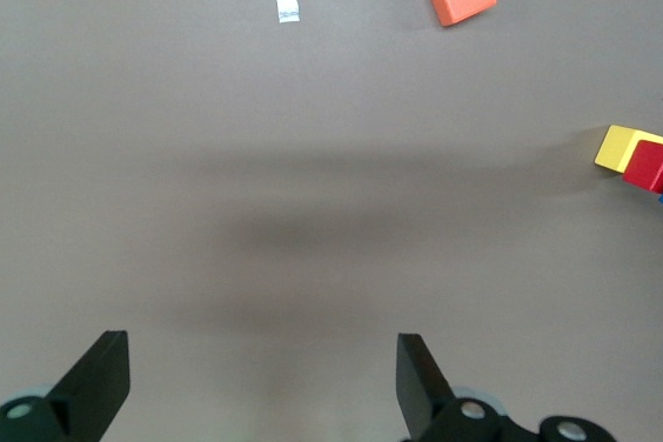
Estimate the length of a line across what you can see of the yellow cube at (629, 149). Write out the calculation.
Physical span ≈ 4.9 cm
Edges: (623, 172), (636, 129)
Apparent span = √((636 − 623)² + (172 − 129)²) = 45 px
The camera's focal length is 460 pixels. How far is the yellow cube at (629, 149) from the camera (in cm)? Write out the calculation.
Depth = focal length × physical span ÷ apparent span = 460 × 4.9 ÷ 45 = 50.1 cm
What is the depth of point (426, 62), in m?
0.539
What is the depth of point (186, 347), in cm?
64.6
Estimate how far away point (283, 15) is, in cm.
53.6
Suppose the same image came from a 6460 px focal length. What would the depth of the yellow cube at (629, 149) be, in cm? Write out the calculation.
Depth = focal length × physical span ÷ apparent span = 6460 × 4.9 ÷ 45 = 703.4 cm
